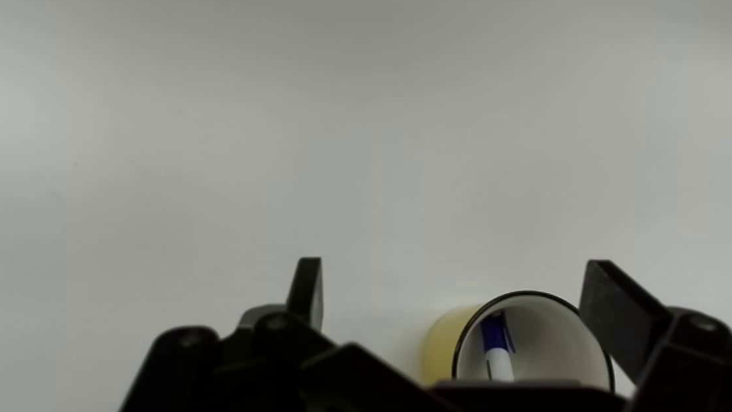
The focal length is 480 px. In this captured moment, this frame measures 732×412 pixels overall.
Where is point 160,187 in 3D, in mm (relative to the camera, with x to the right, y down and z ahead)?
(-145, -13, 340)

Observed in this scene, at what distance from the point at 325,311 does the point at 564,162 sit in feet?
0.736

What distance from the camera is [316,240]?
0.347 metres

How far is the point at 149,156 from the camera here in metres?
0.344

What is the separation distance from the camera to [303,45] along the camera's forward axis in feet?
1.250

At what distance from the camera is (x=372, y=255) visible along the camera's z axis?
1.150ft

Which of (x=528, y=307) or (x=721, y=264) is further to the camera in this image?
(x=721, y=264)

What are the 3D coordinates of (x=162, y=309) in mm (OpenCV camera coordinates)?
(-137, 69, 321)

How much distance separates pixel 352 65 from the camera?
1.258 ft

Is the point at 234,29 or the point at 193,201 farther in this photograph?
the point at 234,29

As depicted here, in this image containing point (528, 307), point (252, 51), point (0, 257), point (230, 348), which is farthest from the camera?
point (252, 51)

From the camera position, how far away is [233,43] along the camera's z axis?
373 mm

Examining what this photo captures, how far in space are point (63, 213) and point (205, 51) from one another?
6.05 inches

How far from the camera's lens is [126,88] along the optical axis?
1.160 feet

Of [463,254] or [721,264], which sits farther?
[721,264]

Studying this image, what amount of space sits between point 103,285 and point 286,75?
19.8cm

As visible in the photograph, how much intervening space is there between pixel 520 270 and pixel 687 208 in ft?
0.517

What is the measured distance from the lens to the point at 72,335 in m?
0.310

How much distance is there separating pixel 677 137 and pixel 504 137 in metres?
0.155

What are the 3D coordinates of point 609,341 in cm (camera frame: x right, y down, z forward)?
(7.2, 4.0, 14.1)

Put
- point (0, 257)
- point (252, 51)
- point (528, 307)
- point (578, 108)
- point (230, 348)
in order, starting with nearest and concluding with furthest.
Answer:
point (230, 348), point (528, 307), point (0, 257), point (252, 51), point (578, 108)

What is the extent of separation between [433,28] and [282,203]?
191 millimetres

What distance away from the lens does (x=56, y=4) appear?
14.17 inches
